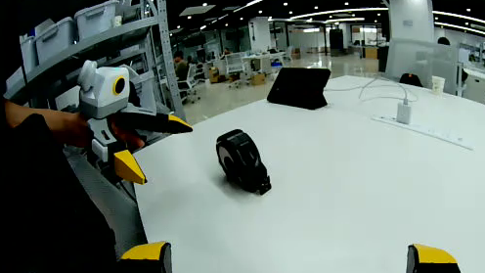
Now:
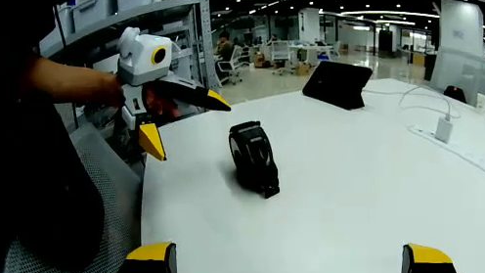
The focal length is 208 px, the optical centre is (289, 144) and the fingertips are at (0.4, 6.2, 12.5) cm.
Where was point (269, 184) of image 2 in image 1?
[261, 182]
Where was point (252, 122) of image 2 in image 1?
[236, 130]
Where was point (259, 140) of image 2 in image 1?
[247, 144]
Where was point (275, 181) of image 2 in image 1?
[265, 179]
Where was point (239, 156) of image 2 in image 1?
[229, 161]
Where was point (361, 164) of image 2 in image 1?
[336, 154]
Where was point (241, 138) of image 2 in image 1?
[230, 145]
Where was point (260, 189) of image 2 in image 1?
[254, 188]
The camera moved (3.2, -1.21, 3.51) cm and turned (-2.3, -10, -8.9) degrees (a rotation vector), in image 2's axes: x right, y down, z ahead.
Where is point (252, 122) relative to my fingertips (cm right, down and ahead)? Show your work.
Match in image 1: (236, 130)
Lens distortion: small
Without the rotation = (236, 130) rotated by (2.3, 10, 8.9) degrees = (276, 117)
Shift in x = 276 - 252 = 24 px
Pixels from centre = 276 - 289 = -13 px
Depth = (focal length × move right - pixels from centre × move ahead) / shift = (208 × 3.2 - (-13) × 3.51) / 24 = (665.6 - (-45.63)) / 24 = 711.23 / 24 = 29.6 cm
Right of the camera = (x - centre x) × depth / focal length = (252 - 289) × 29.6 / 208 = -5.3 cm
Down from the camera = (y - centre y) × depth / focal length = (122 - 144) × 29.6 / 208 = -3.1 cm
From the fingertips = (right, down, depth) - fingertips = (-5.3, -3.1, 29.6) - (0.4, 6.2, 12.5) = (-5.7, -9.3, 17.1) cm
Between the fingers? no
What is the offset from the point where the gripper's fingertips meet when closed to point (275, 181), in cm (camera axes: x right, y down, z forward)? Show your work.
Match in image 1: (265, 179)
Lens distortion: small
Without the rotation = (265, 179) rotated by (2.3, 10, 8.9) degrees = (297, 169)
Shift in x = 297 - 275 = 22 px
Pixels from centre = 297 - 289 = 8 px
Depth = (focal length × move right - pixels from centre × move ahead) / shift = (208 × 3.2 - 8 × 3.51) / 22 = (665.6 - 28.08) / 22 = 637.52 / 22 = 29.0 cm
Right of the camera = (x - centre x) × depth / focal length = (275 - 289) × 29.0 / 208 = -2.0 cm
Down from the camera = (y - centre y) × depth / focal length = (181 - 144) × 29.0 / 208 = 5.2 cm
From the fingertips = (right, down, depth) - fingertips = (-2.0, 5.2, 29.0) - (0.4, 6.2, 12.5) = (-2.4, -1.0, 16.5) cm
Between the fingers? no
